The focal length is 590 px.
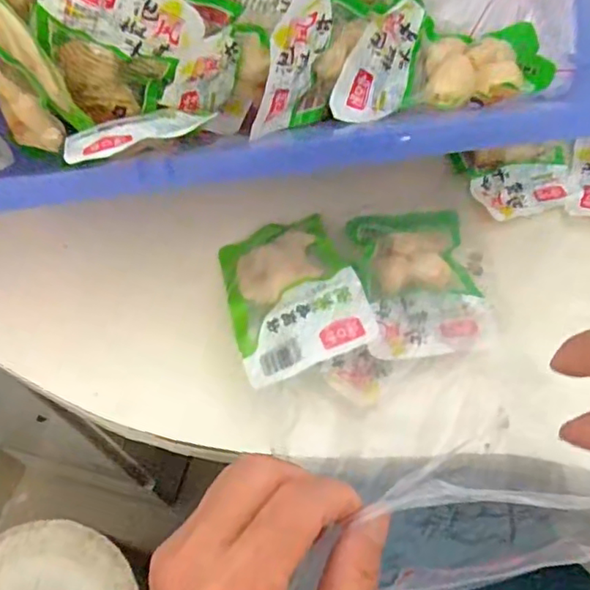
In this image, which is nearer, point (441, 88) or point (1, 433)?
point (441, 88)

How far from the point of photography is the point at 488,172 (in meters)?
0.432

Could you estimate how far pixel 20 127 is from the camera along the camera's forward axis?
377 mm

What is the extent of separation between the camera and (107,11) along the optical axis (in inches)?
11.92

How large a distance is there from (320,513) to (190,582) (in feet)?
0.169

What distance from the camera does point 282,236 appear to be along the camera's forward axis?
0.414 meters

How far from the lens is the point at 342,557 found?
0.230 meters

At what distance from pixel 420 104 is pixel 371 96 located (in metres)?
0.030

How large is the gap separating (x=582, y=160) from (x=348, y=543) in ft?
1.132

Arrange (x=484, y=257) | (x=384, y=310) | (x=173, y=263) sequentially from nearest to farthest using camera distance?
(x=384, y=310) → (x=484, y=257) → (x=173, y=263)

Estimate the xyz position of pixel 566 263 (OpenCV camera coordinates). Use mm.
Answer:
(191, -22, 411)

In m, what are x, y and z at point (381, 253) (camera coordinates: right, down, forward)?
(0.059, -0.028, 0.395)

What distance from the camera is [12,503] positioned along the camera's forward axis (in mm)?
1036

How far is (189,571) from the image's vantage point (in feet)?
0.680

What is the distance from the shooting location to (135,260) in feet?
1.657

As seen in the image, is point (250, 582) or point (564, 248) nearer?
point (250, 582)

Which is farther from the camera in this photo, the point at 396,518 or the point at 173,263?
the point at 173,263

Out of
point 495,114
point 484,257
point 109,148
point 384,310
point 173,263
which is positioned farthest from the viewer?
point 173,263

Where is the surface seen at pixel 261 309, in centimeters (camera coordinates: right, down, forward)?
(-2.1, 0.9, 36.2)

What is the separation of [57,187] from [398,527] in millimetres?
273

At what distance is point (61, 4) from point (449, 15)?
230 millimetres

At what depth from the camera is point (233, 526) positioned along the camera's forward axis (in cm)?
21.7

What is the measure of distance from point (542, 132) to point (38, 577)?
716mm
